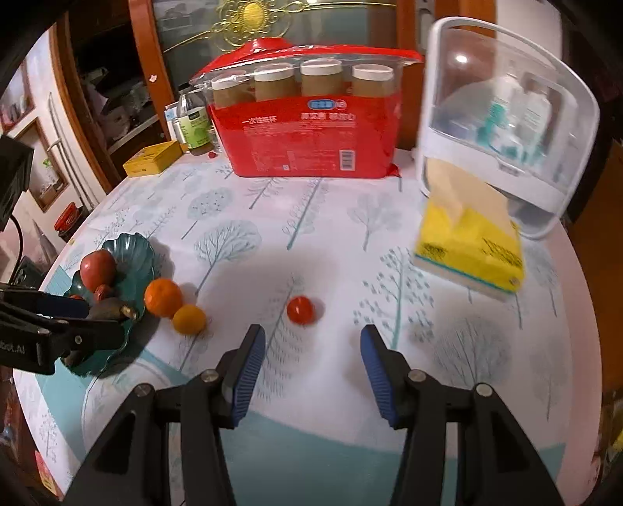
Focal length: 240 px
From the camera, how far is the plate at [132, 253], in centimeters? 29.5
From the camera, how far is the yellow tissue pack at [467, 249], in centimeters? 20.3
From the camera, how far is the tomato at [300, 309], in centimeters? 21.5
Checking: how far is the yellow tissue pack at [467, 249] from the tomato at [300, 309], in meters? 0.177
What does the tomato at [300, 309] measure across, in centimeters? 2.6
